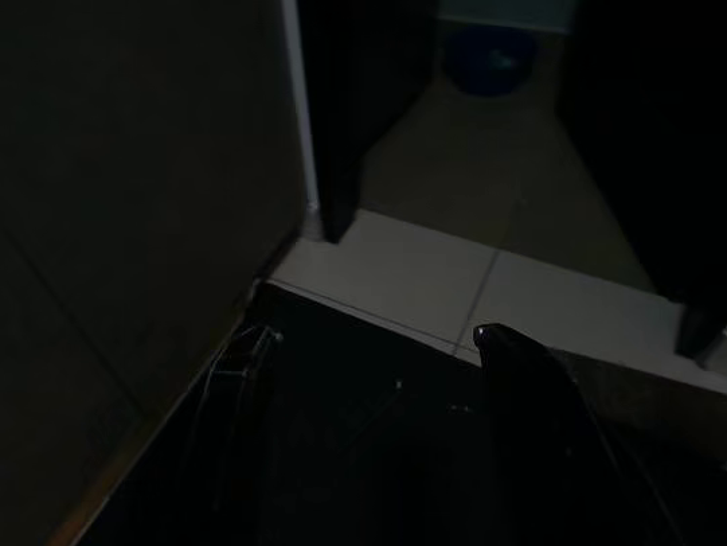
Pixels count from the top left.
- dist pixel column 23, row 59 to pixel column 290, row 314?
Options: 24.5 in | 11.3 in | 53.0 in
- 24.5 in
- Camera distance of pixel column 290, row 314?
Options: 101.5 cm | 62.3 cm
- 101.5 cm
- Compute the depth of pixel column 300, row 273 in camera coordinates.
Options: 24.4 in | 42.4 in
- 42.4 in
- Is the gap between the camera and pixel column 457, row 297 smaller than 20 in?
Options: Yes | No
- No
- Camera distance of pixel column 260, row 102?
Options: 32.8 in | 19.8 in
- 32.8 in
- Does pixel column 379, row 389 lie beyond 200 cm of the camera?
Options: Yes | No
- No
